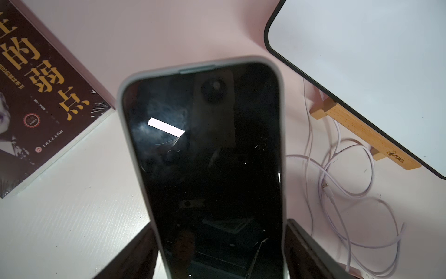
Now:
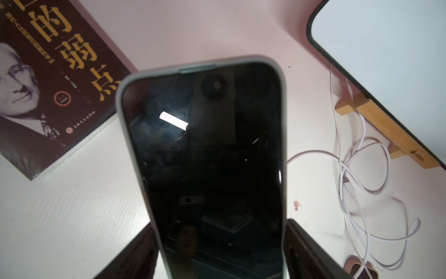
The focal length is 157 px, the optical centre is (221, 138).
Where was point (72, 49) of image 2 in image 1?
[40, 74]
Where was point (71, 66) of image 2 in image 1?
[40, 90]
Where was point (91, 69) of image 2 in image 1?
[59, 91]
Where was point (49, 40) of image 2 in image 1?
[19, 68]
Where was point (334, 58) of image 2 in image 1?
[295, 65]
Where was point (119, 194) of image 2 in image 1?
[90, 208]
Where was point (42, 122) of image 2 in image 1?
[13, 143]
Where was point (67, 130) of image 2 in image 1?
[37, 149]
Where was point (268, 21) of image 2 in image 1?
[235, 33]
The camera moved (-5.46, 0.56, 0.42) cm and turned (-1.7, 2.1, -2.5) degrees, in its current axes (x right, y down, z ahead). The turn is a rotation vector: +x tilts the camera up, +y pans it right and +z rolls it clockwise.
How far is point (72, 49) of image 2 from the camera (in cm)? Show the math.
In image 1: (40, 74)
Lens distortion: small, but non-square pixels can throw off triangulation
Depth ~ 17.2 cm
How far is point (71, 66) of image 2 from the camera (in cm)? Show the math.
In image 1: (40, 90)
Lens distortion: small, but non-square pixels can throw off triangulation
Depth ~ 17.1 cm
